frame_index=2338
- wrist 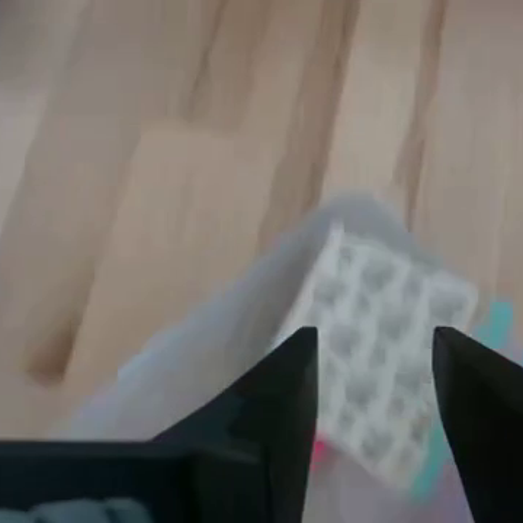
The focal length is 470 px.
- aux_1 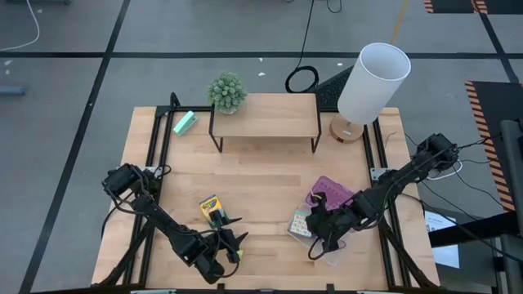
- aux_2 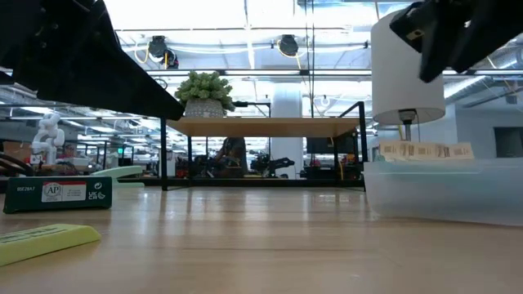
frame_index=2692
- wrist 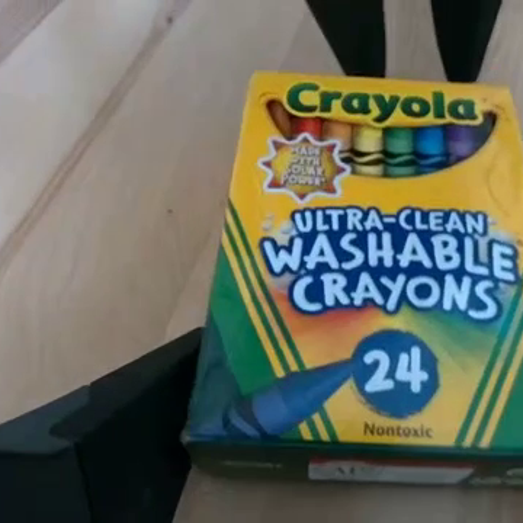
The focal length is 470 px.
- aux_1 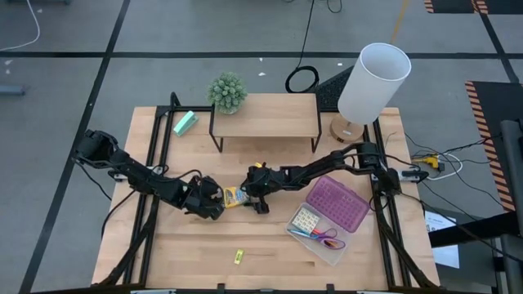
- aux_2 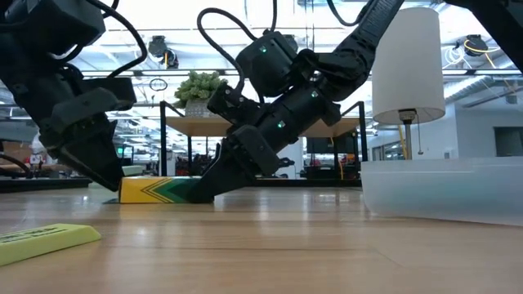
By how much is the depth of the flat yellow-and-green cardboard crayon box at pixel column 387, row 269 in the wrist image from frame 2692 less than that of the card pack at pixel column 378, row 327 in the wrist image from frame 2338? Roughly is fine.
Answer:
85 mm
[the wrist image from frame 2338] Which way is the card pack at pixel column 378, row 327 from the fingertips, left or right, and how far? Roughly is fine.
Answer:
Right 8 mm
